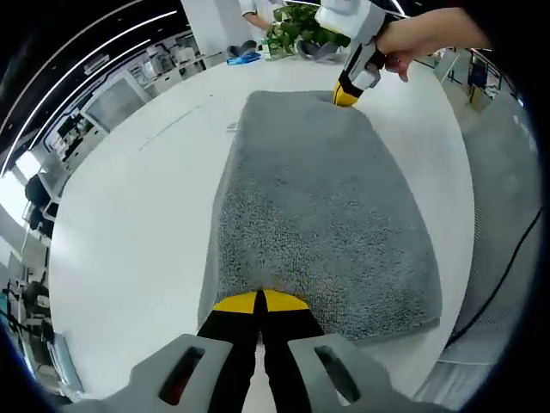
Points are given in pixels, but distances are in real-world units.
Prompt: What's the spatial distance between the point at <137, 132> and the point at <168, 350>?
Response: 58.4 cm

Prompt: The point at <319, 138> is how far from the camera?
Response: 17.7 cm

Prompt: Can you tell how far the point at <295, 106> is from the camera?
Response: 22.7 cm

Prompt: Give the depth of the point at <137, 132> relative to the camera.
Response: 41.1 cm

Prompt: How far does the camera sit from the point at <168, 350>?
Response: 4.6 cm

